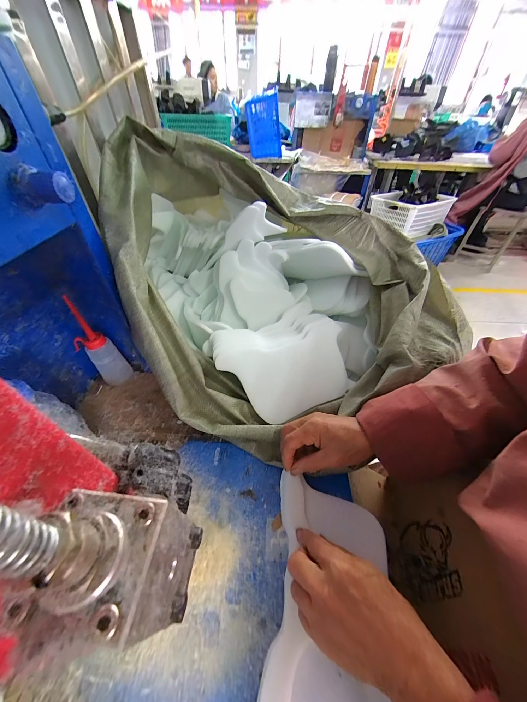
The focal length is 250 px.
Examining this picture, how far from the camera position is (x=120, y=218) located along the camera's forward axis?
14.05 inches

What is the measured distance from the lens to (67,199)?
0.843 feet

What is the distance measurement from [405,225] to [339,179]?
0.74m

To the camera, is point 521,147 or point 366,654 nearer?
point 366,654

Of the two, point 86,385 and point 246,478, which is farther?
point 86,385

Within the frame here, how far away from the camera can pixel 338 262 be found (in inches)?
20.99

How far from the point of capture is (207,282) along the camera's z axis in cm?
56.3

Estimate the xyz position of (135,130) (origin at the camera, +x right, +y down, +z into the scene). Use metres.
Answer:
(-0.221, -0.382, 0.437)

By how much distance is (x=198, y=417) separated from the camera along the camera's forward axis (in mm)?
383

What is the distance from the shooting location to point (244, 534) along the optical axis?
1.105ft

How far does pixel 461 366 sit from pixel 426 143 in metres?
2.62

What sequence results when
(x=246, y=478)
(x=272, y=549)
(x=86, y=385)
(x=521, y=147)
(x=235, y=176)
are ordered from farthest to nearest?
(x=521, y=147), (x=235, y=176), (x=86, y=385), (x=246, y=478), (x=272, y=549)

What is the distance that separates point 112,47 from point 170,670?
1.07m

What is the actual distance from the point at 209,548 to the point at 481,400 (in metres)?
0.38

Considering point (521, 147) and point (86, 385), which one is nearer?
point (86, 385)

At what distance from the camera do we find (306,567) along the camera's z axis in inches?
10.47

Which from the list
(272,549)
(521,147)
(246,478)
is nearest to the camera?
(272,549)

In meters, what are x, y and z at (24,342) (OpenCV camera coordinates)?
(-0.349, -0.012, 0.369)

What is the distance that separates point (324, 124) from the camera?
2.08 meters

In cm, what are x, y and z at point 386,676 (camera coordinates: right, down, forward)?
(9.9, 26.2, 20.3)

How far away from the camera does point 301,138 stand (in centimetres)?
222.0

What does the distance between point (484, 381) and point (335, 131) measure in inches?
102.67

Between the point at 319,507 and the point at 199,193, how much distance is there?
0.70m
